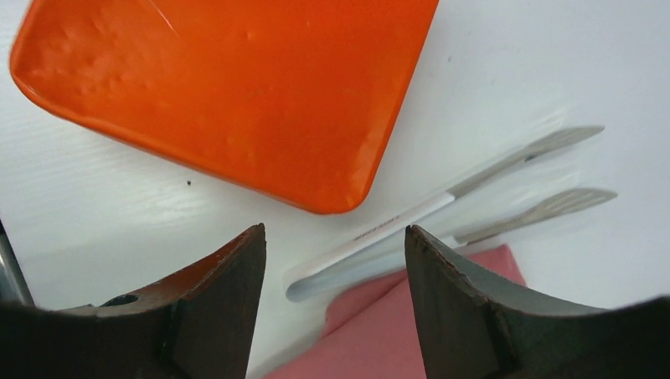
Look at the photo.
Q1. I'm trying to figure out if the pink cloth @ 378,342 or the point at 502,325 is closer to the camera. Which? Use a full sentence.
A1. Of the two, the pink cloth @ 378,342 and the point at 502,325, the one nearest the camera is the point at 502,325.

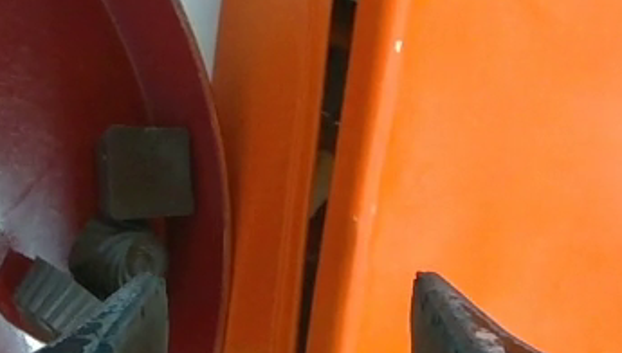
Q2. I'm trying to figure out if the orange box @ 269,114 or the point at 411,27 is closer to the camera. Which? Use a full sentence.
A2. Of the two, the orange box @ 269,114 and the point at 411,27, the one nearest the camera is the point at 411,27.

